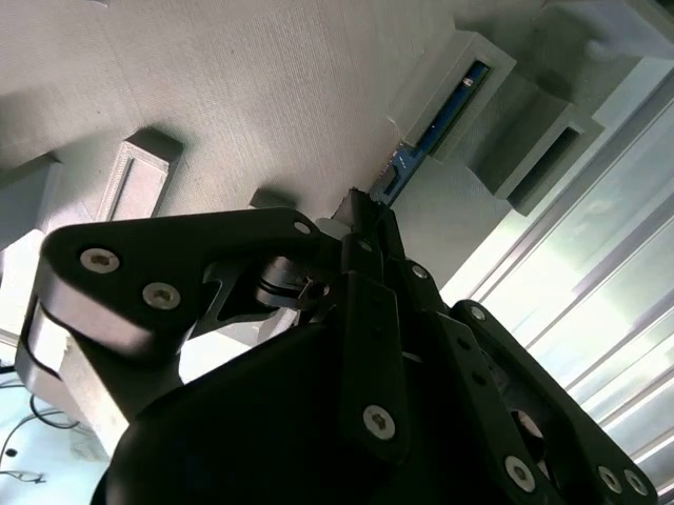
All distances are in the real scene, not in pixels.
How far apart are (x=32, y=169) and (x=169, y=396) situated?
126mm

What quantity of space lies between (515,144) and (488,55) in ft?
0.113

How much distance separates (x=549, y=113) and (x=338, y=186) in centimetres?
7.4

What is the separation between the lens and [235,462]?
58mm

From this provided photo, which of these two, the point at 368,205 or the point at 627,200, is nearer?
the point at 368,205

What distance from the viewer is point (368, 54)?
13.6 centimetres

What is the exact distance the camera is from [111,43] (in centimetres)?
13.4

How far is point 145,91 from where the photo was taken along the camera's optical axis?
0.142 metres

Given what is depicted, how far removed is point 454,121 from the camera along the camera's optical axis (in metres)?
0.123

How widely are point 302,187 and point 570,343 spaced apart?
154 mm

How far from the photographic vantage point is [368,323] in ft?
0.289

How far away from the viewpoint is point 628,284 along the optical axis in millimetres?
188

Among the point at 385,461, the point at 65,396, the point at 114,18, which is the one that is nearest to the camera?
the point at 385,461

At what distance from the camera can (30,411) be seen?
1.344m

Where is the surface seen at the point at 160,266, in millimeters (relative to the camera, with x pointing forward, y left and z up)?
(82, 34, -3)

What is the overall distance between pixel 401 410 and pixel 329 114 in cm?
10.7

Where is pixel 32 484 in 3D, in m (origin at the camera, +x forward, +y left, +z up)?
(1.499, 1.102, -0.856)

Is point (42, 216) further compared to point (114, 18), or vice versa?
point (42, 216)

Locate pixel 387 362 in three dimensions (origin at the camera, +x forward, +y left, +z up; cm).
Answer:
(8.0, -1.0, -2.2)

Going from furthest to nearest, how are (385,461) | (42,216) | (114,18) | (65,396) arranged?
(42,216) → (114,18) → (65,396) → (385,461)

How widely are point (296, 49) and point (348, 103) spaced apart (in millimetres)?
24

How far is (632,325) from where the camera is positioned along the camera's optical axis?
0.200 metres

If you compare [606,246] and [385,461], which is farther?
[606,246]
